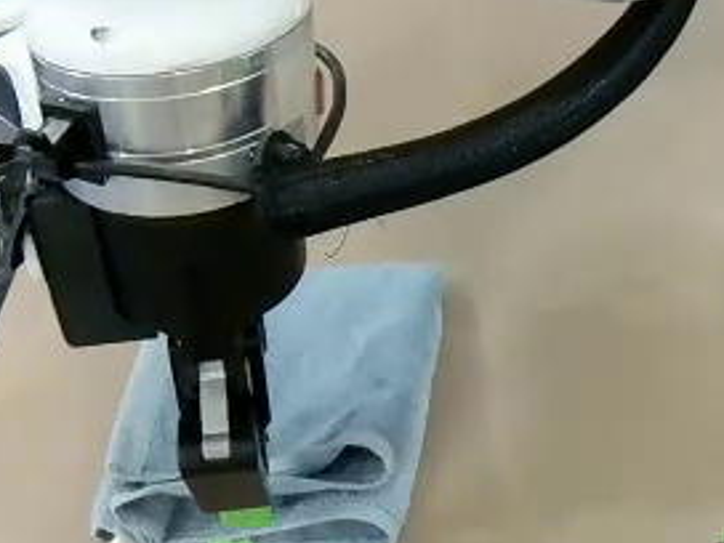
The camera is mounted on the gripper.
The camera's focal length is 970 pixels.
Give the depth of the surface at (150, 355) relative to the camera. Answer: Approx. 21.4 inches.
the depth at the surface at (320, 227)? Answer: Approx. 10.9 inches.
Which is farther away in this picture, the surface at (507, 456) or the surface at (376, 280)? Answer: The surface at (376, 280).
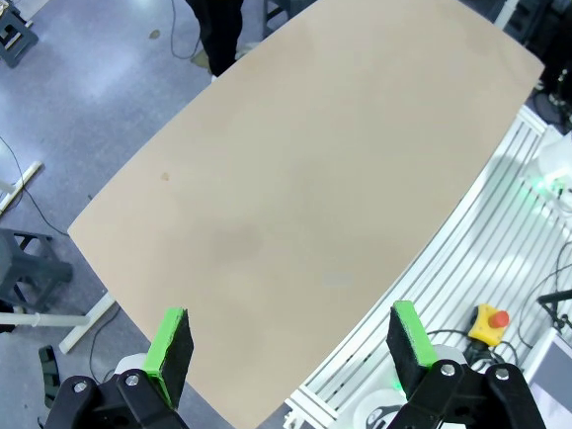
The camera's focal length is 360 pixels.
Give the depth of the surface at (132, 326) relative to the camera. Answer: Approx. 61.1 inches.
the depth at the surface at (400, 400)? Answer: Approx. 25.3 inches.
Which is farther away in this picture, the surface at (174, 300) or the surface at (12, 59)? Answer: The surface at (12, 59).
